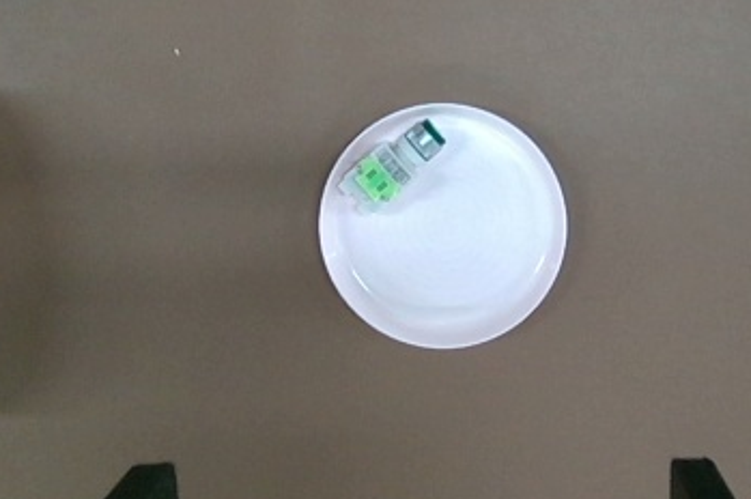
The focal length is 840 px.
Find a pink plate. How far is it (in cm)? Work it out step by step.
Pixel: (476, 259)
Edge pixels: (356, 138), (531, 313)
Size in the image = √((531 − 356)² + (313 − 138)²) = 247 px
Physical size ≈ 18.5 cm
Distance = focal length × physical size ÷ size in the image = 840 × 18.5 ÷ 247 = 62.9 cm
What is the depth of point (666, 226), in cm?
63.5
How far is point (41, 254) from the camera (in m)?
0.64
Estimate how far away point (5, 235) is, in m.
0.64
